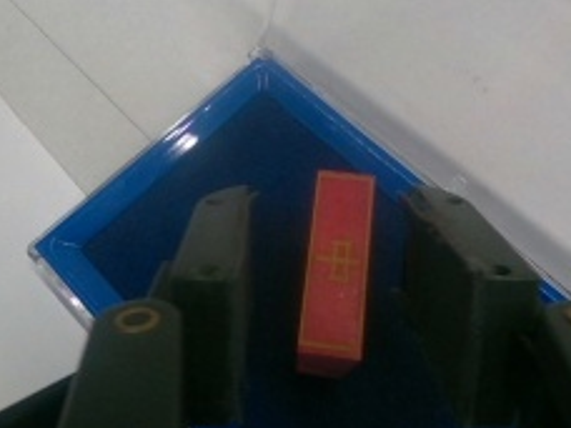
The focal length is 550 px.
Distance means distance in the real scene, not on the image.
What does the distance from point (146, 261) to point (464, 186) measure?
92 mm

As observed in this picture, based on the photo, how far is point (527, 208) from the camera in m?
0.156

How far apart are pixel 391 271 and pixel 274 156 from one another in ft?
0.145

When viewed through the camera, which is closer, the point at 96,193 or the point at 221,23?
the point at 96,193

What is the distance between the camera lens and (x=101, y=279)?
135mm

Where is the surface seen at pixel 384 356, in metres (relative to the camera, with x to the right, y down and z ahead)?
(0.023, 0.033, 0.127)

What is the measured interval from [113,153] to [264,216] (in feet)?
0.186

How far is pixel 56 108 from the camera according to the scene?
17.2 cm

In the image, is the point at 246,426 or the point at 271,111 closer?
the point at 246,426

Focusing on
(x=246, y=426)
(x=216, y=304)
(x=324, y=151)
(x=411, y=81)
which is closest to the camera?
(x=216, y=304)

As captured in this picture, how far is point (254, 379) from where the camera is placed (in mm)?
126

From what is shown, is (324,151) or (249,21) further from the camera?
(249,21)

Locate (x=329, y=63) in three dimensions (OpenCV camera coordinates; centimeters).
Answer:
(1.4, -4.9, 17.5)

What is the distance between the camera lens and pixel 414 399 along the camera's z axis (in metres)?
0.124

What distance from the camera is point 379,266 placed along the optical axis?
5.32 inches

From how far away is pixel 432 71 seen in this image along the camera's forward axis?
0.566ft

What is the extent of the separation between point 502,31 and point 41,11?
0.515ft

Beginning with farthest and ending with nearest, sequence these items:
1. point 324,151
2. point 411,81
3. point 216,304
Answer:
point 411,81 > point 324,151 > point 216,304

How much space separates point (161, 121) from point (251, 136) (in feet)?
0.121

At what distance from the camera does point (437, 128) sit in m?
0.166

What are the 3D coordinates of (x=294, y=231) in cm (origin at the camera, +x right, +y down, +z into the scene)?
(0.2, 0.4, 13.9)

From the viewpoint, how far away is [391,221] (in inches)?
5.45

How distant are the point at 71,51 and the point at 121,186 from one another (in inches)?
2.63
